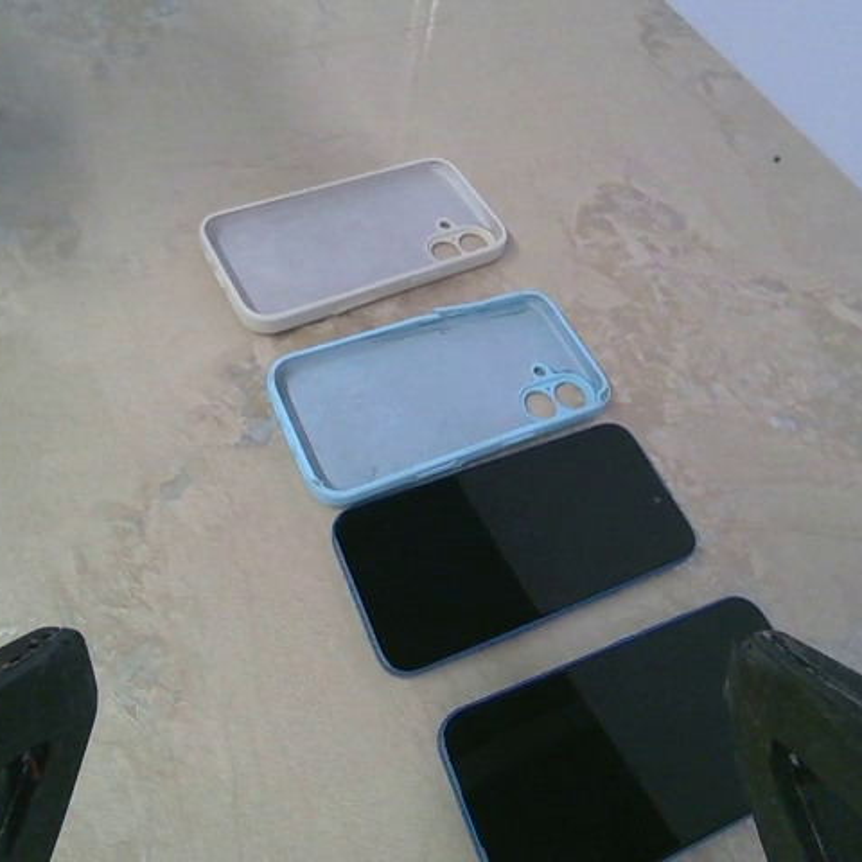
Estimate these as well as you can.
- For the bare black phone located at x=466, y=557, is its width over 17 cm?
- No
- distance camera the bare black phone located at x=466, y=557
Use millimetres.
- ~283 mm
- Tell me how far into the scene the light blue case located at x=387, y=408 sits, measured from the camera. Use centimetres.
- ~31.8 cm
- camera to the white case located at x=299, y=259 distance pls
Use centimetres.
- ~35.8 cm
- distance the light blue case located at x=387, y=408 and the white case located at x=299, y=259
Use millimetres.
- ~98 mm
